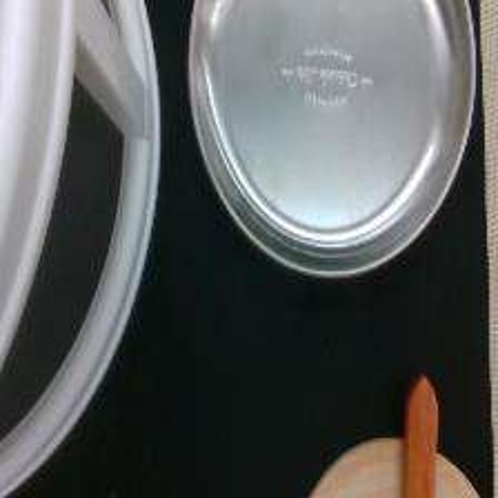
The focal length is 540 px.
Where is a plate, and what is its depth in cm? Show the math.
Location: (334, 123)
Edge pixels: (198, 138), (465, 138)
Size in the image = 465 - 198 = 267 px
Actual size: about 16.0 cm
Depth = focal length * actual size / size in the image = 540 * 16.0 / 267 = 32.4 cm
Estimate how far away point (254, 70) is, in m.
0.333
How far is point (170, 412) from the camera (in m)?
0.326
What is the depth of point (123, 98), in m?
0.251
